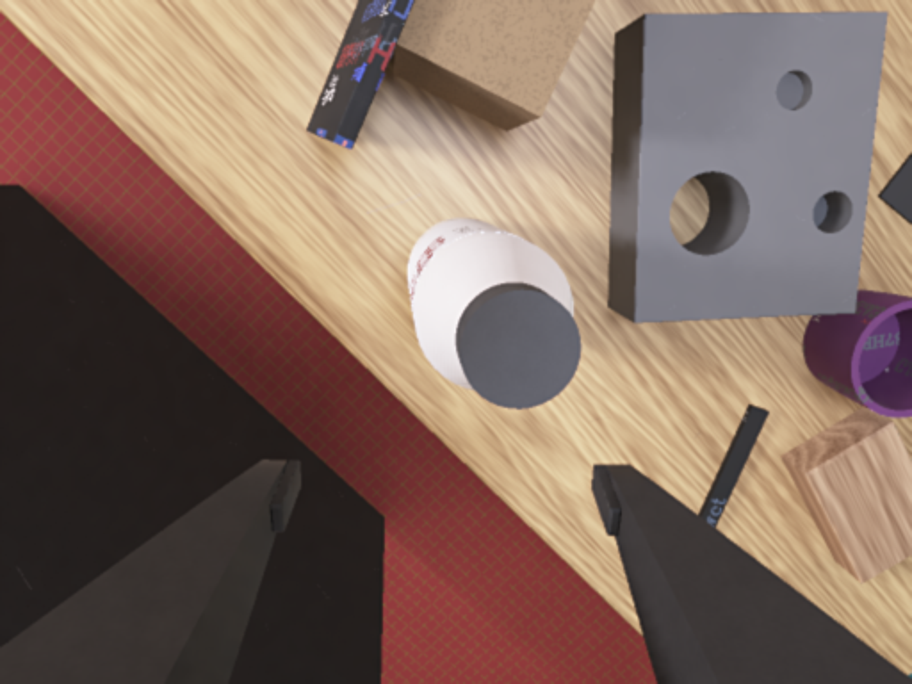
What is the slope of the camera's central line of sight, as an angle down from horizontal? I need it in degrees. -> About 76°.
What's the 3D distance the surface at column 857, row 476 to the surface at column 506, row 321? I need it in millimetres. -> About 245 mm.
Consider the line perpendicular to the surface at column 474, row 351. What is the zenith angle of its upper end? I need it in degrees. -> About 0°.
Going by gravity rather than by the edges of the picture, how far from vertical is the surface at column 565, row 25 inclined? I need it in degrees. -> About 90°.
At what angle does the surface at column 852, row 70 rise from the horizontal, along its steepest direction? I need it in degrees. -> About 0°.
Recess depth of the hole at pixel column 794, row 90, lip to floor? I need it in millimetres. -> About 6 mm.
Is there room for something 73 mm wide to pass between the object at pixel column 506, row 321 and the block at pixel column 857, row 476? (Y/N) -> Y.
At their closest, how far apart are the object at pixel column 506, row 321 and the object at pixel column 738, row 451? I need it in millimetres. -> About 130 mm.
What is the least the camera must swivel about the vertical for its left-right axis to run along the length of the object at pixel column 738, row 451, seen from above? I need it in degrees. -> About 70°.
